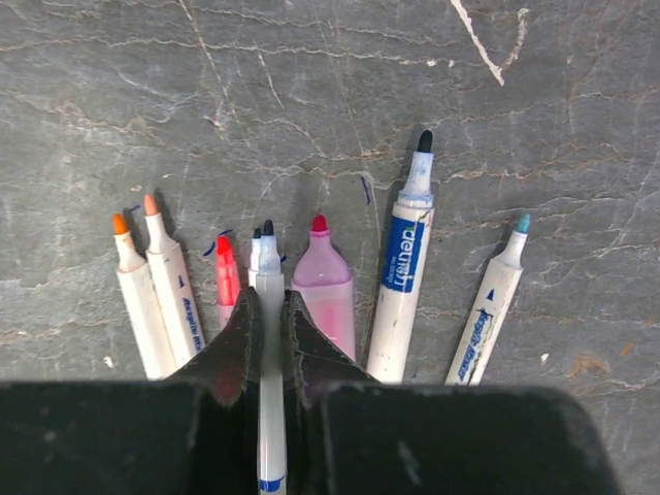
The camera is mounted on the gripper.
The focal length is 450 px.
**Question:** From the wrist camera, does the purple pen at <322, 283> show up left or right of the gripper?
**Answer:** right

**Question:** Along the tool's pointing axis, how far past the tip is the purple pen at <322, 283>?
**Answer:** about 1.3 cm

